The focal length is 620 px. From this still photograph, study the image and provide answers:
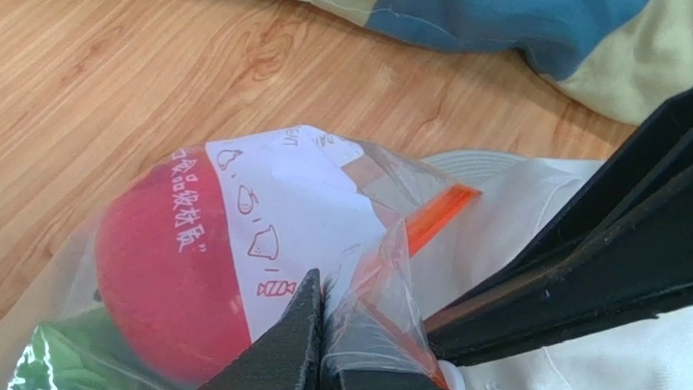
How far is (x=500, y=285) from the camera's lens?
0.12m

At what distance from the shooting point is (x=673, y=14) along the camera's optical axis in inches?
16.75

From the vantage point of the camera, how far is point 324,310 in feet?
0.40

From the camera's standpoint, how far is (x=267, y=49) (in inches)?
16.56

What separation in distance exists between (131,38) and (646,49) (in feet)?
1.15

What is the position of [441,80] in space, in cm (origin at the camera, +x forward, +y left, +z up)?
(46.3, -7.0, 8.4)

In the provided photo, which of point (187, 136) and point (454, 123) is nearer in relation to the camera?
point (187, 136)

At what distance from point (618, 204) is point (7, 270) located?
1.010 ft

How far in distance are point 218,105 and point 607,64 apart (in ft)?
0.90

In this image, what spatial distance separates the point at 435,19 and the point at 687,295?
37.3 centimetres

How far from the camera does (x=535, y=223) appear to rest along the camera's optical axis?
0.28 meters

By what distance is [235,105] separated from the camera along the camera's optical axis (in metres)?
0.40

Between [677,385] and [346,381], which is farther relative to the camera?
[677,385]

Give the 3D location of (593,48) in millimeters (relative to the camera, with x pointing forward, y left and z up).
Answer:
(432, -169, 100)

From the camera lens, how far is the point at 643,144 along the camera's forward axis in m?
0.12

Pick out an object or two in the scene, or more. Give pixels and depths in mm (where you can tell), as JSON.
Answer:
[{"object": "orange-red zip strip", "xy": [433, 216]}, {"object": "white label", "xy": [282, 205], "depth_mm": 166}, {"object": "red apple", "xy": [167, 274], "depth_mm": 170}]

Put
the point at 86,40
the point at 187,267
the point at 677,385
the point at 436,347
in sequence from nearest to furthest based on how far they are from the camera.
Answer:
the point at 436,347 < the point at 187,267 < the point at 677,385 < the point at 86,40

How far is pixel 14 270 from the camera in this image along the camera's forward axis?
1.051ft
